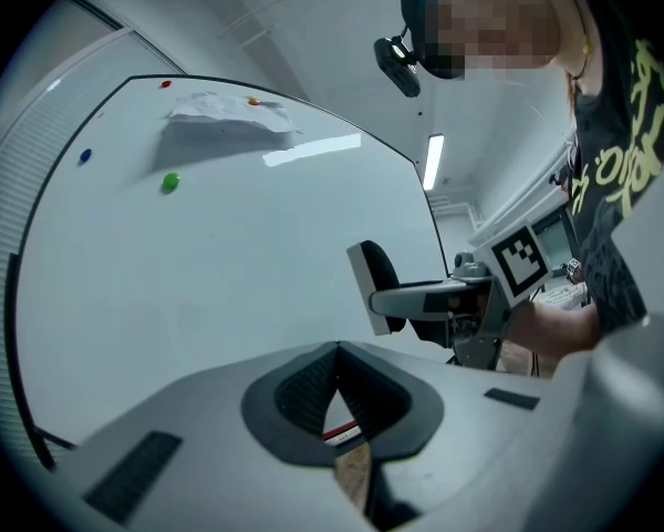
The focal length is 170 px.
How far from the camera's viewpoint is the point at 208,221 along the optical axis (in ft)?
0.72

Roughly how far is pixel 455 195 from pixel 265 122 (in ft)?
13.46

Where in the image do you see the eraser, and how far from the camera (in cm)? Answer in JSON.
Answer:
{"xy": [374, 288], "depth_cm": 18.1}

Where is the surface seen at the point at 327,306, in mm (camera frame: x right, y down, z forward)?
(-9, 70, 284)

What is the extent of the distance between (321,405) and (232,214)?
276 mm

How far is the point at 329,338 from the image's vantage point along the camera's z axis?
0.889ft

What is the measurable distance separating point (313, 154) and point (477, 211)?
3965mm

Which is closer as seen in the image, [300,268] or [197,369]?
[197,369]

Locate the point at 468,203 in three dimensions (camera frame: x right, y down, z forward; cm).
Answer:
(292.4, -132.7, 283.0)

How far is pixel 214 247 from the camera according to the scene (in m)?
0.22

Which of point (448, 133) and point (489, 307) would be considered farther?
point (448, 133)

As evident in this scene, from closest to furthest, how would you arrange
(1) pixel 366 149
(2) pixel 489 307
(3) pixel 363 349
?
(3) pixel 363 349, (2) pixel 489 307, (1) pixel 366 149

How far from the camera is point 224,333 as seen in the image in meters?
0.20

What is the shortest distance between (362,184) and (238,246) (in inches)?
13.69

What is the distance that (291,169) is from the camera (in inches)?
12.58

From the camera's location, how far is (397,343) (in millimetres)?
342

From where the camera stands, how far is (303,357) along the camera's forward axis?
0.09m

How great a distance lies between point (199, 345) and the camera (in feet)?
0.59

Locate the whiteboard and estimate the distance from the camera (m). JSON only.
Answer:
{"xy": [224, 266], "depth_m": 0.220}
